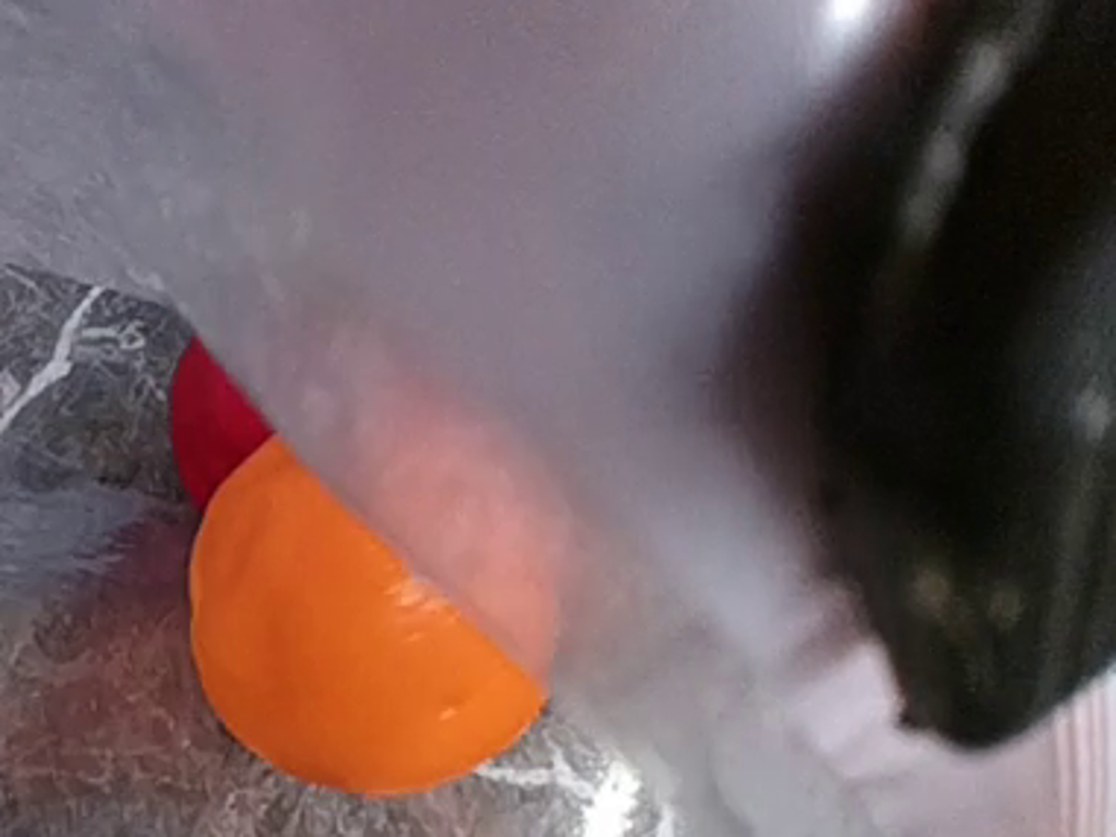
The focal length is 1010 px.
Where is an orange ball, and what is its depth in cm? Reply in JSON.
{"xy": [347, 674], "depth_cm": 17.0}
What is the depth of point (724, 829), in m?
0.299
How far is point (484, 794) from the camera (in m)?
0.282
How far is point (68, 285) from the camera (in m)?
0.303
